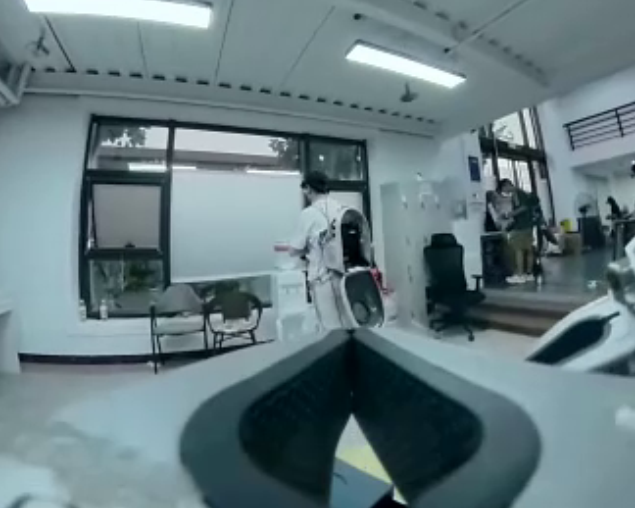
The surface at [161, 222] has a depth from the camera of 2878 mm.
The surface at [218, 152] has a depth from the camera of 3069 mm.
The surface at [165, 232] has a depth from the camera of 2897 mm.
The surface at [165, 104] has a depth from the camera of 2684 mm.
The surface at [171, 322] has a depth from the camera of 2712 mm.
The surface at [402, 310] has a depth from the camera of 3445 mm.
